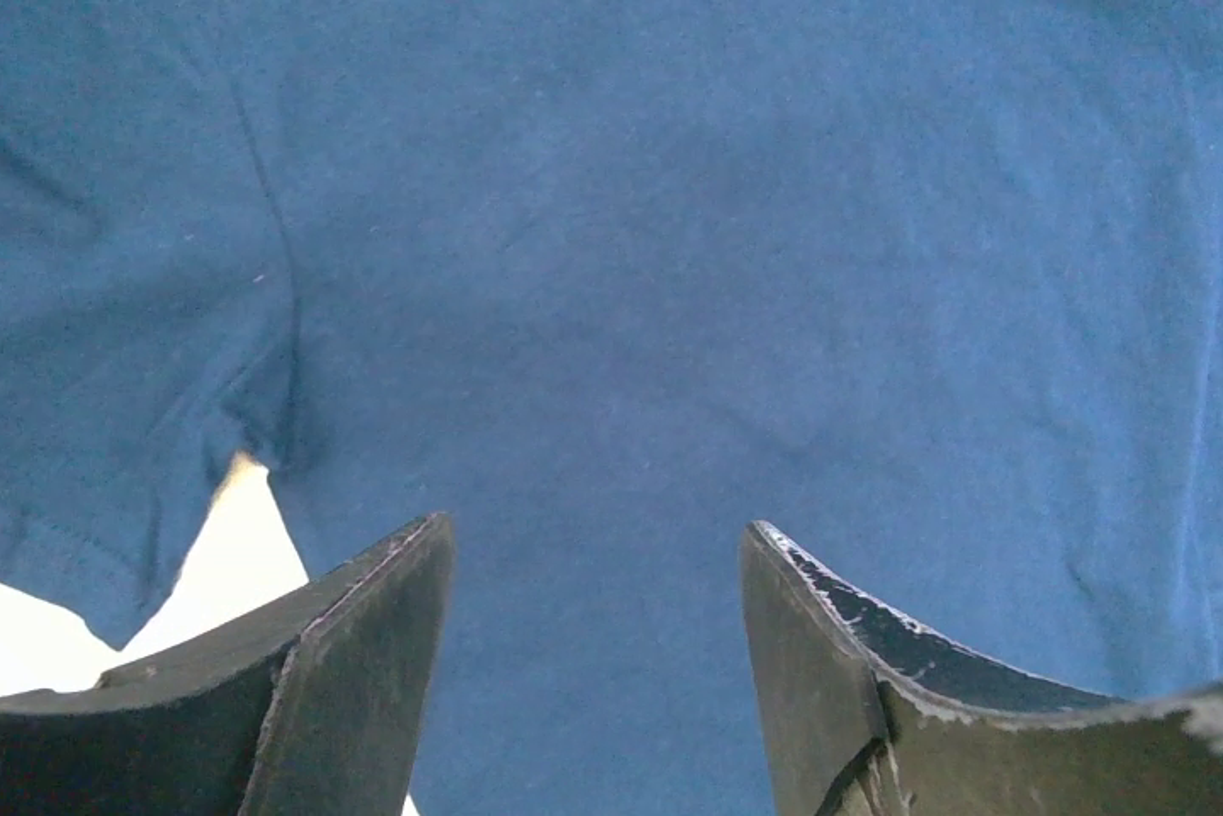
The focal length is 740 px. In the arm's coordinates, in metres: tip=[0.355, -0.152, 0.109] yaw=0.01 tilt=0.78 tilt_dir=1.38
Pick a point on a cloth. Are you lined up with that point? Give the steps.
Cloth: pixel (614, 276)
Going straight down, the gripper lands at: (551, 464)
Gap right in the picture ≈ 0.020 m
Gap up in the picture ≈ 0.061 m
Picture right, in the arm's axes = (cos(yaw), sin(yaw)) = (cos(0.01), sin(0.01)) = (1.000, 0.010)
Picture up, in the arm's axes = (-sin(yaw), cos(yaw)) = (-0.010, 1.000)
Move = gap right × picture right + gap up × picture up = 0.020 × (1.000, 0.010) + 0.061 × (-0.010, 1.000) = (0.019, 0.061) m
Goal = tip + move = (0.355, -0.152) + (0.019, 0.061) = (0.374, -0.091) m
Distance to move = √(0.019² + 0.061²) = 0.064 m
Lined up (within 0.02 m)? 0.064 ≥ 0.02, so no
